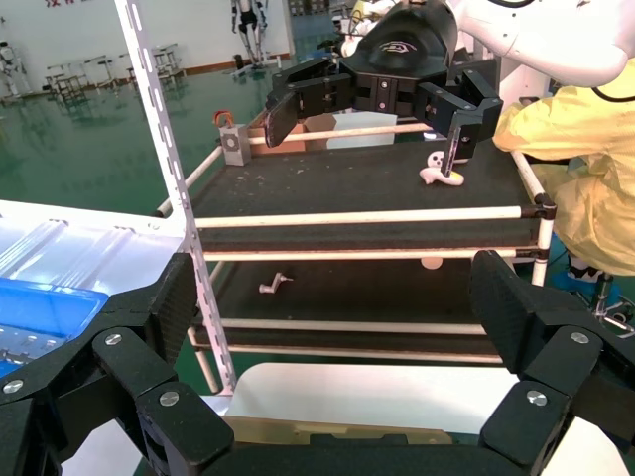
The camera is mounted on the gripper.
- the spot at pixel (299,194) distance from the dark shelf cart at pixel (361,188): 0.7 ft
- the dark shelf cart at pixel (361,188) range from camera: 4.6 ft
- the spot at pixel (457,414) or the spot at pixel (448,193) farther away: The spot at pixel (448,193)
- proximity winner the spot at pixel (368,229) vs the spot at pixel (397,271): The spot at pixel (368,229)
- the spot at pixel (396,40) depth (from camera): 1.1 ft
- depth at the spot at pixel (445,437): 2.0 ft
- the spot at pixel (299,194) depth: 4.6 ft
- spatial distance the spot at pixel (445,437) to the spot at pixel (448,193): 2.6 ft
